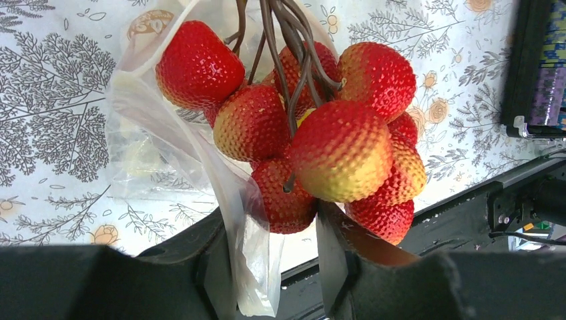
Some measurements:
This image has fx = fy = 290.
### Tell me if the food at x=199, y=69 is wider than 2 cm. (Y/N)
Y

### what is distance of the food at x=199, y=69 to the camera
12.3 cm

